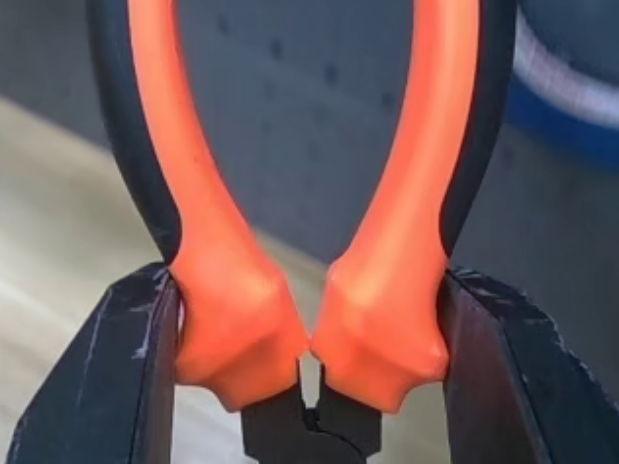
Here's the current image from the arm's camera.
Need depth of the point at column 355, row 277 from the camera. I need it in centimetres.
10.9
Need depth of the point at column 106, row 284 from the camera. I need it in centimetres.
40.1
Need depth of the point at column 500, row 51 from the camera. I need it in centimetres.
10.4
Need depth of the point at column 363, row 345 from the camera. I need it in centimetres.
11.0
